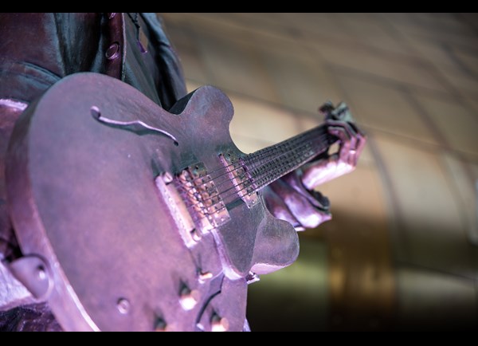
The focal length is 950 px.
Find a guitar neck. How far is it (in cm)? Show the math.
Position in the image: (286, 156)
Opposite edges: (248, 174), (333, 135)
Apparent span = √((333 − 248)² + (174 − 135)²) = 94 px
Physical span ≈ 17.0 cm
Depth = focal length × physical span / apparent span = 950 × 17.0 / 94 = 171.8 cm
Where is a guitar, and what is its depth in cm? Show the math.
Position in the image: (145, 206)
Opposite edges: (6, 178), (298, 242)
Apparent span = √((298 − 6)² + (242 − 178)²) = 299 px
Physical span ≈ 41.7 cm
Depth = focal length × physical span / apparent span = 950 × 41.7 / 299 = 132.5 cm
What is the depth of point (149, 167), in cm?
136.1
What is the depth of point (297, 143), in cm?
180.4
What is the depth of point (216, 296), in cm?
137.8
